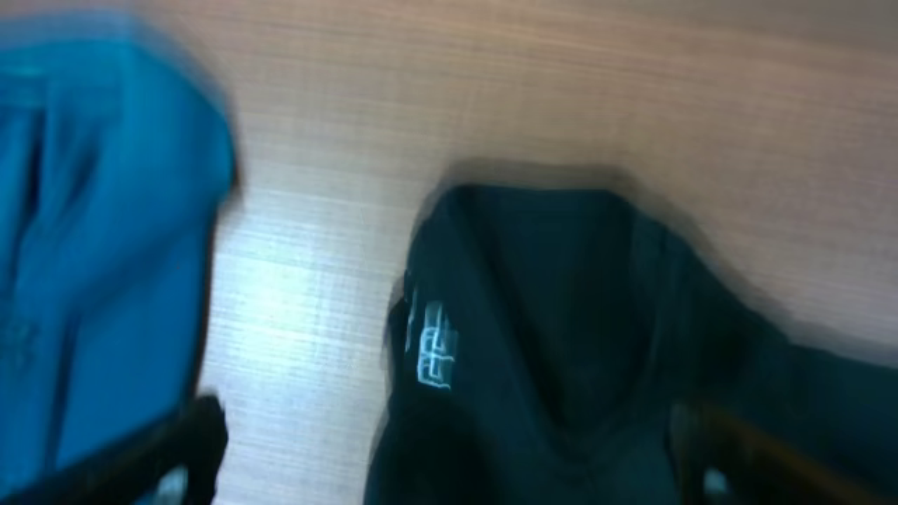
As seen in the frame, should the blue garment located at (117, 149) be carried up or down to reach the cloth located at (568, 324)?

down

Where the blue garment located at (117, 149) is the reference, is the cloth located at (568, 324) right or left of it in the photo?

right

